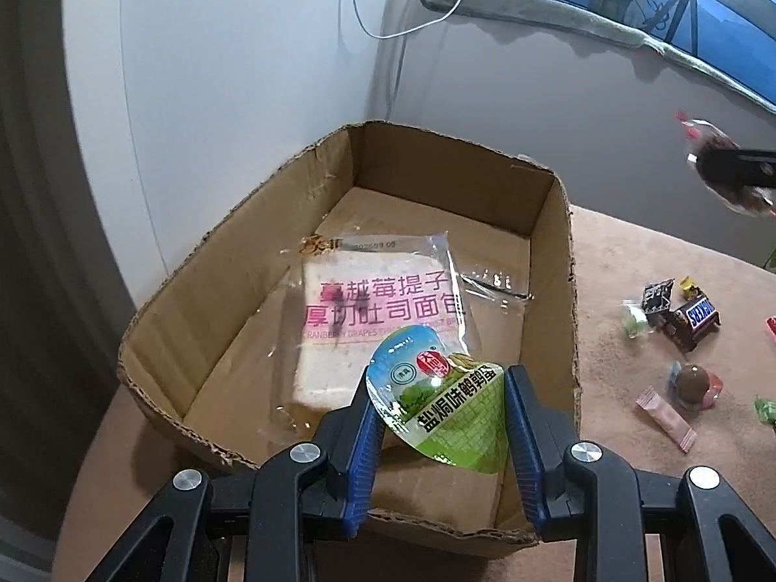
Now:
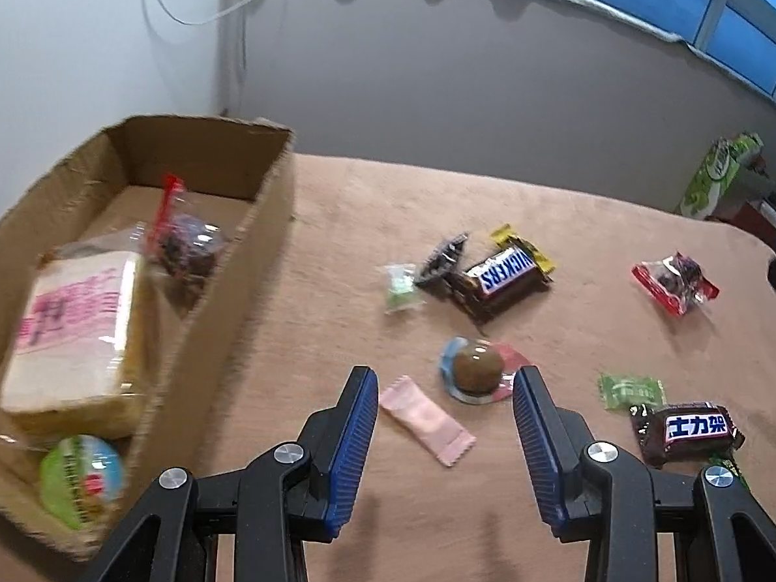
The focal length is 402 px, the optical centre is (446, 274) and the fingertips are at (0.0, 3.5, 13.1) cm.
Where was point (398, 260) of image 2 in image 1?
[622, 295]
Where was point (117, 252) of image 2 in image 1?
[414, 255]
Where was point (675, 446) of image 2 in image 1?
out of view
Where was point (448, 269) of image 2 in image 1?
[665, 307]
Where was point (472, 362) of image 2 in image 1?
[692, 379]
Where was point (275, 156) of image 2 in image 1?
[546, 195]
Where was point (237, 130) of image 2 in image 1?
[494, 159]
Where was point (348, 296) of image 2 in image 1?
[596, 321]
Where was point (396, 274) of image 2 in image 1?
[632, 307]
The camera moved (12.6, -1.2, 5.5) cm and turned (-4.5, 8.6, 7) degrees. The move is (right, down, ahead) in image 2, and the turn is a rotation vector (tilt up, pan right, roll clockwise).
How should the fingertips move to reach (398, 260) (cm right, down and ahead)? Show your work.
Same point in image 1: (622, 295)
Lens distortion: too large to triangulate
Estimated depth ≈ 26.3 cm
Right of the camera = (x − centre x) × depth / focal length = (398 − 446) × 26.3 / 402 = -3.1 cm
Down from the camera = (y − centre y) × depth / focal length = (260 − 274) × 26.3 / 402 = -0.9 cm
Offset = (right, down, depth) − fingertips = (-3.1, -0.9, 26.3) − (0.0, 3.5, 13.1) = (-3.1, -4.4, 13.2) cm
Is that point where the fingertips would close? no
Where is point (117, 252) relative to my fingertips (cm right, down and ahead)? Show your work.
Same point in image 1: (414, 255)
Lens distortion: too large to triangulate
Estimated depth ≈ 15.3 cm
Right of the camera ≈ -16.7 cm
Down from the camera ≈ -1.1 cm
Offset = (right, down, depth) − fingertips = (-16.7, -1.1, 15.3) − (0.0, 3.5, 13.1) = (-16.7, -4.6, 2.2) cm
Is that point where the fingertips would close? no
